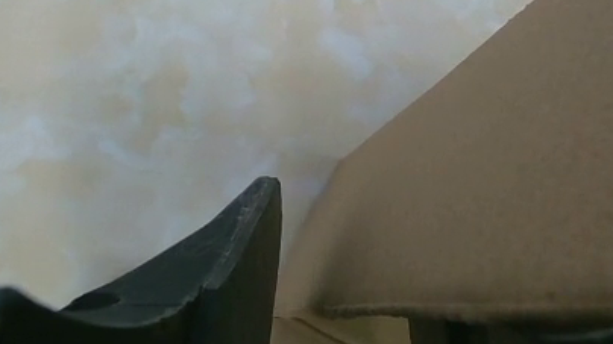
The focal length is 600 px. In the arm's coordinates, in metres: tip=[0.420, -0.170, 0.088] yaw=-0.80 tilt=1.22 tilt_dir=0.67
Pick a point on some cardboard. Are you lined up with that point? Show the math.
Cardboard: pixel (550, 185)
Where the gripper would land, going straight down: (288, 229)
Offset right in the image ≈ 0.009 m
Offset up in the image ≈ -0.014 m (measured in the arm's xy plane; from this camera angle, the point appears above the landing spot)
Image right, in the arm's axes = (cos(yaw), sin(yaw)) = (cos(-0.80), sin(-0.80)) = (0.697, -0.717)
Image up, in the arm's axes = (-sin(yaw), cos(yaw)) = (0.717, 0.697)
Move = offset right * image right + offset up * image up = 0.009 * (0.697, -0.717) + (-0.014) * (0.717, 0.697) = (-0.004, -0.016) m
Target = tip + move = (0.420, -0.170) + (-0.004, -0.016) = (0.416, -0.186) m
Length of the move = sqrt((-0.004)^2 + (-0.016)^2) = 0.016 m
Lined up (within 0.02 m)? 0.016 < 0.02, so yes
